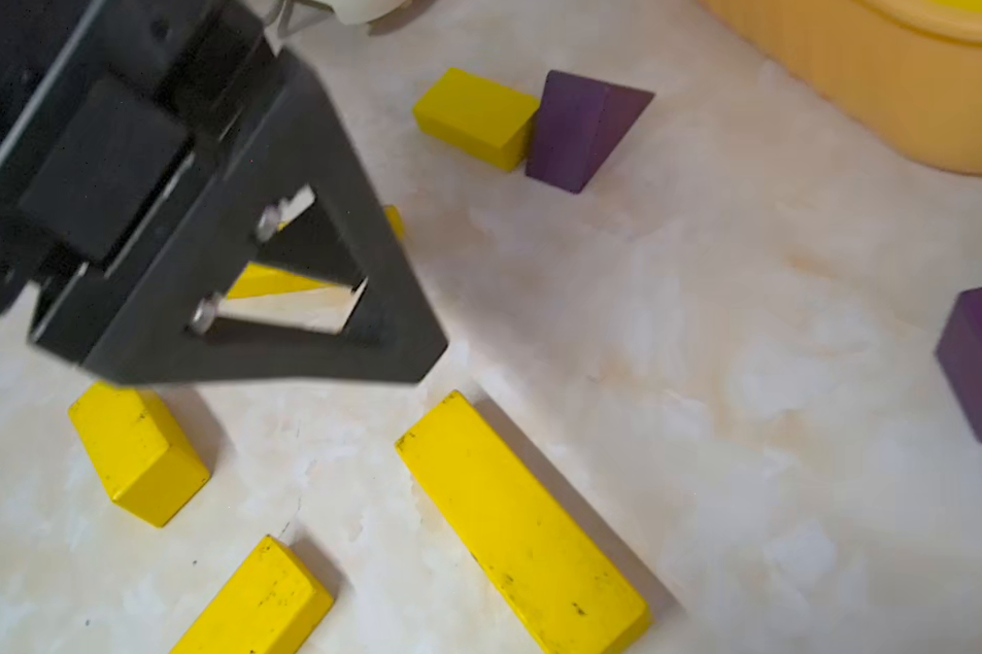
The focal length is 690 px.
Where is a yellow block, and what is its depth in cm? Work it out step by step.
Location: (581, 609)
Edges: (483, 569), (559, 504)
Size in the image = sqrt((559 - 483)^2 + (569 - 504)^2) = 100 px
Physical size ≈ 2.9 cm
Distance from the camera = focal length * physical size / size in the image = 690 * 2.9 / 100 = 20.0 cm
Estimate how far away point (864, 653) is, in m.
0.176
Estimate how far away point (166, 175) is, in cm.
12.2
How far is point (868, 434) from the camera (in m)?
0.202
